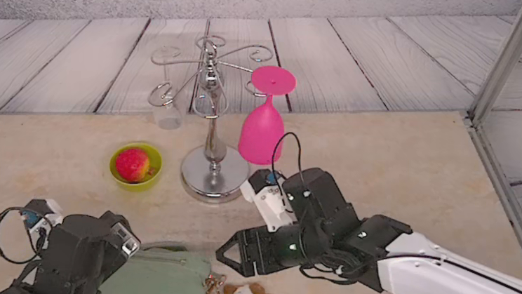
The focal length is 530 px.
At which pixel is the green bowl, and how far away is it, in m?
(155, 160), 1.099 m
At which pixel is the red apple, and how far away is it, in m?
(131, 163), 1.068 m
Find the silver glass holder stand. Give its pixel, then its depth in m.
(215, 173), 1.113 m
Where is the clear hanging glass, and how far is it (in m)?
(168, 111), 1.063 m
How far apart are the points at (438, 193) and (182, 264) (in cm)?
58.1
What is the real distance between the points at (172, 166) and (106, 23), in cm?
32.7
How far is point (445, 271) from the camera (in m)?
0.540
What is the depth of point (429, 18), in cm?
107.8
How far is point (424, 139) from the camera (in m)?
1.201
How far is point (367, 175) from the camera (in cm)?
112.9
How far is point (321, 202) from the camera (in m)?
0.651
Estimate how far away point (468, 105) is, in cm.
125.5
